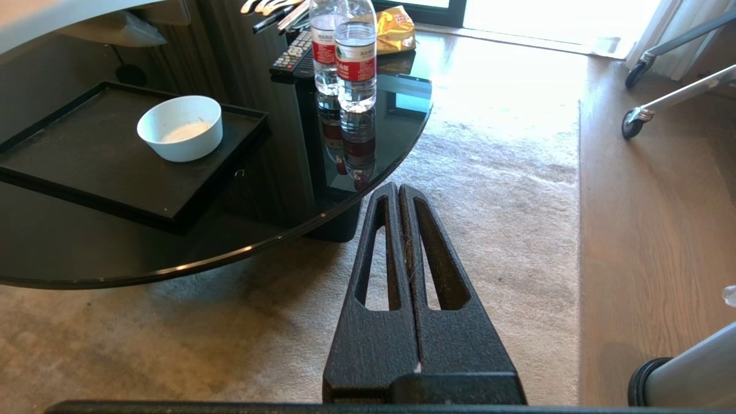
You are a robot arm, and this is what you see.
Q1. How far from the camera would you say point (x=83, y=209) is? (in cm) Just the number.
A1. 49.5

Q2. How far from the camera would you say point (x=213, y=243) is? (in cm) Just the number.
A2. 45.5

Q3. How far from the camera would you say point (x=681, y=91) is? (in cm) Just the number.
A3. 108.4

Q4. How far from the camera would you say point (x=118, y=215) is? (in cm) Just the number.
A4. 48.4

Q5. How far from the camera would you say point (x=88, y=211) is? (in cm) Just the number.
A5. 49.0

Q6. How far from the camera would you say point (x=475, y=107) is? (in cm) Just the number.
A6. 139.6

